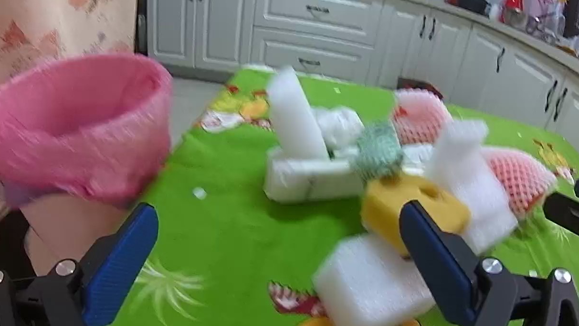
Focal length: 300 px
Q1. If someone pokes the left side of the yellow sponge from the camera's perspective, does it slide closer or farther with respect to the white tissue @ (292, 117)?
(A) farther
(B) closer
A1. A

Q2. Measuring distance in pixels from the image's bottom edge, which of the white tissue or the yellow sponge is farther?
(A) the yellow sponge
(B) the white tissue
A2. B

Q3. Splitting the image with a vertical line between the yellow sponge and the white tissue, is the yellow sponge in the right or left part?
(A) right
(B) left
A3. A

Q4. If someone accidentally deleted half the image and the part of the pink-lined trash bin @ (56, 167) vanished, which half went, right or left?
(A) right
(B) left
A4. B

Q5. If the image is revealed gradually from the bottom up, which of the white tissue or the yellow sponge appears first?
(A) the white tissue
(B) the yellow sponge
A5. B

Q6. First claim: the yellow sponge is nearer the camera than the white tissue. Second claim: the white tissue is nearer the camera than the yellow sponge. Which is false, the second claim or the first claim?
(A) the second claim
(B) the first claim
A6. A

